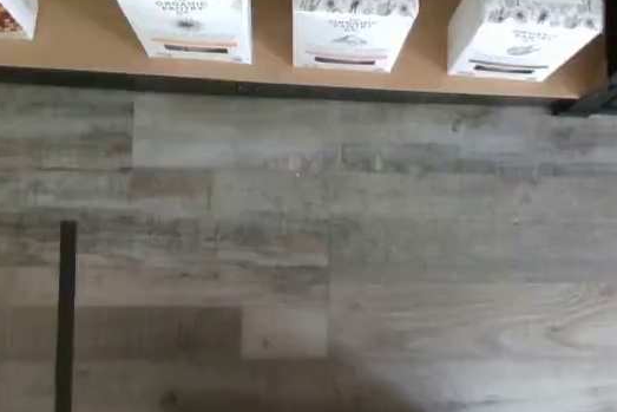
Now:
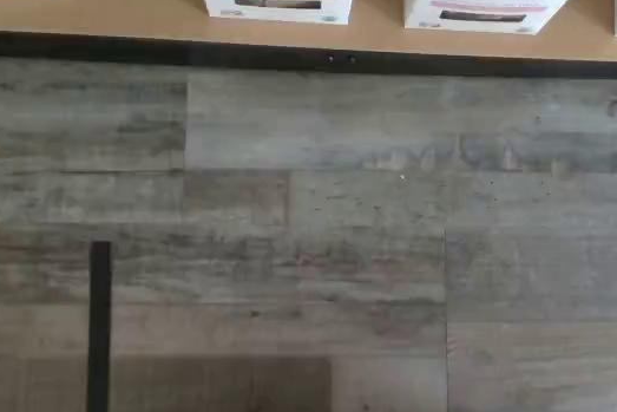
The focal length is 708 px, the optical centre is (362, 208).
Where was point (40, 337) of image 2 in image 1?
[22, 291]
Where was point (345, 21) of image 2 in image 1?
[248, 61]
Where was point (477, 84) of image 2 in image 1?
[355, 106]
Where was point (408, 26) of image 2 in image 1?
[296, 66]
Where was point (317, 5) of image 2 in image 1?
[225, 51]
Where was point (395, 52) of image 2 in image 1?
[287, 83]
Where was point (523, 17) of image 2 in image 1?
[373, 61]
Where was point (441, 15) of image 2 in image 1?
[315, 59]
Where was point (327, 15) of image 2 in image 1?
[235, 57]
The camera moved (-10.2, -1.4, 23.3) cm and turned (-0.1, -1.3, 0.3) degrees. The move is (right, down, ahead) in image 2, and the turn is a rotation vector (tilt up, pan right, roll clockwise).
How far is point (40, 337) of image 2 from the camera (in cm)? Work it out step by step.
Match in image 1: (22, 291)
Lens distortion: small
With the camera's turn undone = (22, 291) rotated by (0.1, 1.3, -0.3) degrees = (42, 291)
Disparity in y = 291 - 337 = -46 px
Pixels from centre = 291 - 208 = 83 px
Depth = (focal length * move down - pixels from centre * move ahead) / disparity = (708 * (-1.4) - 83 * 23.3) / (-46) = (-991.2 - 1933.9) / (-46) = -2925.1 / (-46) = 63.6 cm
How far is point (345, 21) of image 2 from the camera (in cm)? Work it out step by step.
Match in image 1: (248, 61)
Lens distortion: small
With the camera's turn undone = (248, 61) rotated by (0.1, 1.3, -0.3) degrees = (264, 61)
Disparity in x = 264 - 345 = -81 px
Pixels from centre = 264 - 362 = -98 px
Depth = (focal length * move right - pixels from centre * move ahead) / disparity = (708 * (-10.2) - (-98) * 23.3) / (-81) = (-7221.6 - (-2283.4)) / (-81) = -4938.2 / (-81) = 61.0 cm
